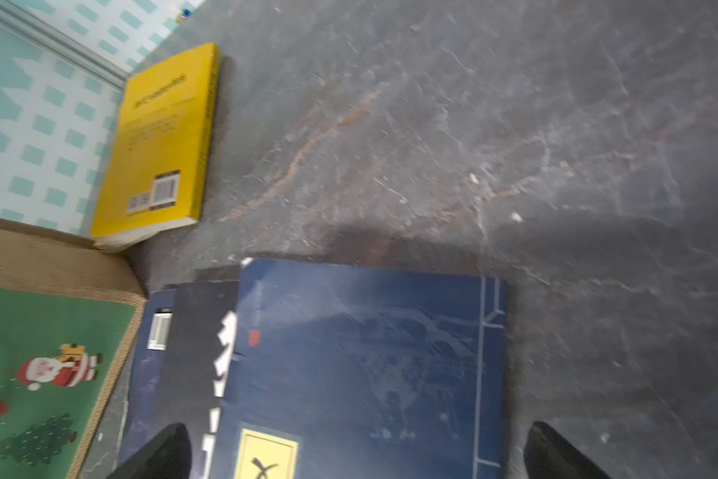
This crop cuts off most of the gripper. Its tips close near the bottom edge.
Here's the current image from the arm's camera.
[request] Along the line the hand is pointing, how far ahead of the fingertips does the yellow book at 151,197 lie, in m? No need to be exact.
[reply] 0.28 meters.
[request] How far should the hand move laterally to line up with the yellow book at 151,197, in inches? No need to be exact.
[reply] Left: 9 inches.
